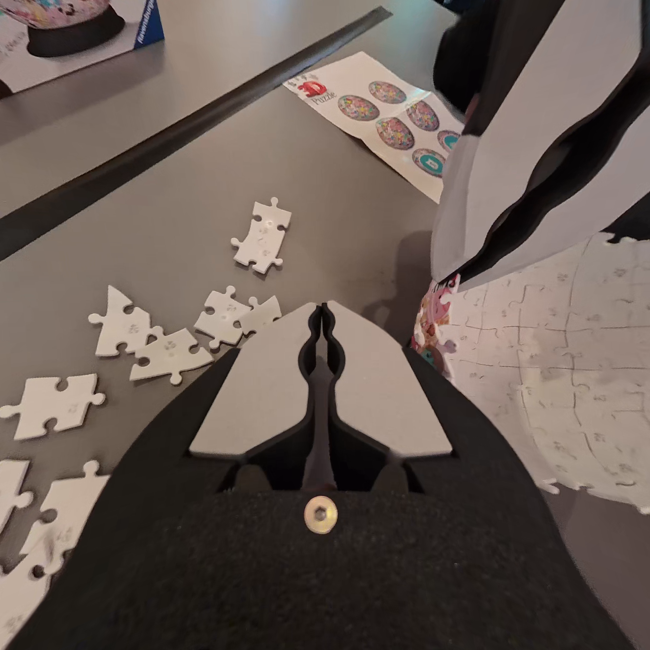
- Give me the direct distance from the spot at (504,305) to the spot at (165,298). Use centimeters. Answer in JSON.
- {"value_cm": 21.9}
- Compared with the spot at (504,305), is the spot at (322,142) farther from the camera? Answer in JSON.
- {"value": true}
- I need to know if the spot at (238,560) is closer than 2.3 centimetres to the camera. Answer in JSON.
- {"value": false}
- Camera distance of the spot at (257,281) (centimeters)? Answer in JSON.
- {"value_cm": 18.5}
